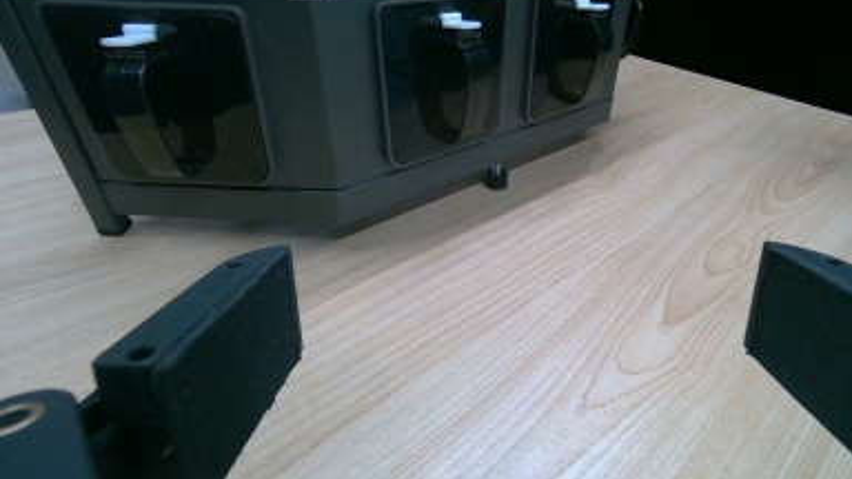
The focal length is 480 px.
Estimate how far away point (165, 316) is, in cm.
6.7
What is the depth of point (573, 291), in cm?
21.0
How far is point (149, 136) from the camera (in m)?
0.170
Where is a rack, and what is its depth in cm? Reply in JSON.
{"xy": [333, 89], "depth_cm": 18.5}
